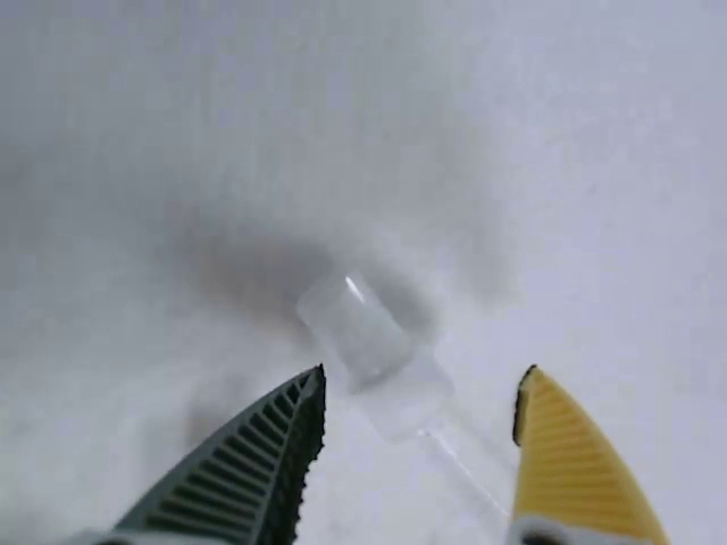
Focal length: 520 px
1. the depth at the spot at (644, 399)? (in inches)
Looks like 7.5 in.
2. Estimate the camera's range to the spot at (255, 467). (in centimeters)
Depth: 9.0 cm.
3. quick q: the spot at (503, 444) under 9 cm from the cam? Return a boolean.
false
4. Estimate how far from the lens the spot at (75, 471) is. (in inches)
It's roughly 5.7 in from the lens.
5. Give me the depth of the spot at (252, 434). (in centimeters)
Around 9.6 cm.
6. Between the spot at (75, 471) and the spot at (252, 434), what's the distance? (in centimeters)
I get 8.1 cm.
